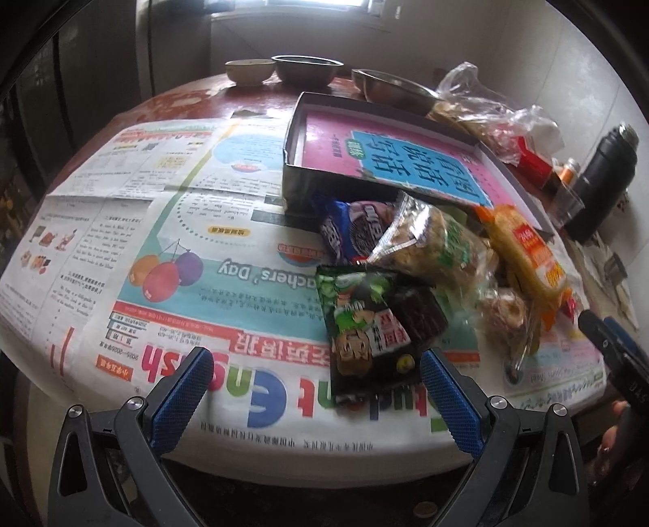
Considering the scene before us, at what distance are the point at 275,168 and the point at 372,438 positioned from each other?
22.6cm

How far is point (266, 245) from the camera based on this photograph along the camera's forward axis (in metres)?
0.164

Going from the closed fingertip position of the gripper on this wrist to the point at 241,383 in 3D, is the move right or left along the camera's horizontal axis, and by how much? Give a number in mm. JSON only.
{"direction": "left", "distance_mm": 39}

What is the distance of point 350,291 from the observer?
12.7 cm

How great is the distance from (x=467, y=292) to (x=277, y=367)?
11.0cm

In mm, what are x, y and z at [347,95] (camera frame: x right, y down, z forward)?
(61, -399, 439)

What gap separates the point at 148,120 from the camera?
0.933ft

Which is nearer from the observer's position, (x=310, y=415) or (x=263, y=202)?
(x=310, y=415)

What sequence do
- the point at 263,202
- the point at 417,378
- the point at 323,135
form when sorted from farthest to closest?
the point at 323,135 → the point at 263,202 → the point at 417,378

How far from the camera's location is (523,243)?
0.432 feet

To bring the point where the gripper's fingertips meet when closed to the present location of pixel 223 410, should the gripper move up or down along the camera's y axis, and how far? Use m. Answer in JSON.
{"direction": "down", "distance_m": 0.030}

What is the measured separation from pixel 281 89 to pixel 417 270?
49.8 cm

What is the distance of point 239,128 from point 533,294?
0.347m

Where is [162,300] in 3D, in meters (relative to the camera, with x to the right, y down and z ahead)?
(-0.095, 0.014, 0.130)

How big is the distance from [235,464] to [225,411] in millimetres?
30

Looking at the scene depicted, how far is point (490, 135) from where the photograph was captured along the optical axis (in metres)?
0.352

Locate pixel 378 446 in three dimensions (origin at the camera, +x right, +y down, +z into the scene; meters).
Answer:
(0.030, 0.086, 0.105)

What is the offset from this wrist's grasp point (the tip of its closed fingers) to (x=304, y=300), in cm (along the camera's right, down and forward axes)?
(-0.8, -2.2, 1.7)

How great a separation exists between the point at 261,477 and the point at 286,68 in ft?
2.068

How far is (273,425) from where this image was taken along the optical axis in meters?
0.105

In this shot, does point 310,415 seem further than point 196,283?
No

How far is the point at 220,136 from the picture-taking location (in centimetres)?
24.7

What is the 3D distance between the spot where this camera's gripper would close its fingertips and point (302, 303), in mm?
27

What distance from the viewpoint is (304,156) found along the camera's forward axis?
8.58 inches

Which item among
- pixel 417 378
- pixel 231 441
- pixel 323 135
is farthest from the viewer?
pixel 323 135

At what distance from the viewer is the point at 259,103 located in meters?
0.340

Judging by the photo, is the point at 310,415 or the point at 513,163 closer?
the point at 310,415
